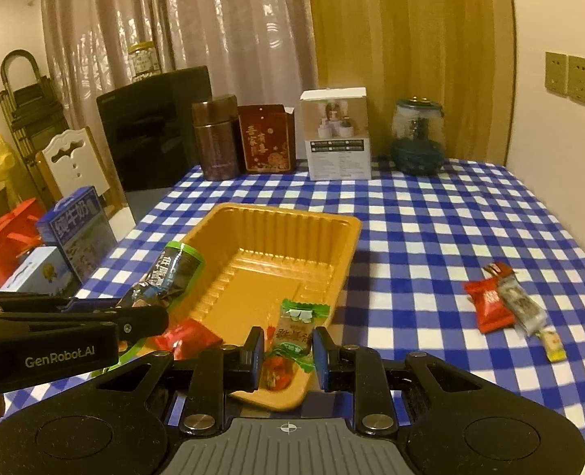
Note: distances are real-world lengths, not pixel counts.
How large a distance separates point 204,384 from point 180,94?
94.0 cm

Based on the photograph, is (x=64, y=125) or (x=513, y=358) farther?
(x=64, y=125)

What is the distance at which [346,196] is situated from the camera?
576 millimetres

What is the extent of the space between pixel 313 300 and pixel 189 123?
2.517ft

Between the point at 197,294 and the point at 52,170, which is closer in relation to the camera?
the point at 197,294

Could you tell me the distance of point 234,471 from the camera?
1.58 inches

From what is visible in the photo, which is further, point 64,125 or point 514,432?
point 64,125

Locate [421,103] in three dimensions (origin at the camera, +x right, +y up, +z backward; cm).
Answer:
(27.1, 28.7, -55.8)

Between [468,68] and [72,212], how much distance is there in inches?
45.96

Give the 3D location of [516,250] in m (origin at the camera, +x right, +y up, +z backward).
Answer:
(0.358, -0.013, -0.391)

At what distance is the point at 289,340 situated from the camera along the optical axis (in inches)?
5.47

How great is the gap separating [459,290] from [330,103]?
0.416m

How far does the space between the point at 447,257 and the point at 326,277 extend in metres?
0.181

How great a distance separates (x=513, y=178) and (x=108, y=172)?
1.731m

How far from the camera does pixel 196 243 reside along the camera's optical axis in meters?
0.390

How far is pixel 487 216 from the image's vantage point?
1.571 ft

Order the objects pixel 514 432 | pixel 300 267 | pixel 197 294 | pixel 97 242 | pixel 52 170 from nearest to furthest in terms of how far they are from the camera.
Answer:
pixel 514 432 < pixel 197 294 < pixel 300 267 < pixel 97 242 < pixel 52 170

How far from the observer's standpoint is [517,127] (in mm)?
585

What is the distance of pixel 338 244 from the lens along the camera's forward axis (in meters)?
0.405

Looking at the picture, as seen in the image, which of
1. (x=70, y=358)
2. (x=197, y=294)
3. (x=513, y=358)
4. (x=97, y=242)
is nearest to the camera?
(x=70, y=358)

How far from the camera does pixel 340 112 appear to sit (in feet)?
1.848

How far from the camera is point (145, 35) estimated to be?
130.2 centimetres

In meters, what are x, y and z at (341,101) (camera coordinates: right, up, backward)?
(0.095, 0.267, -0.548)
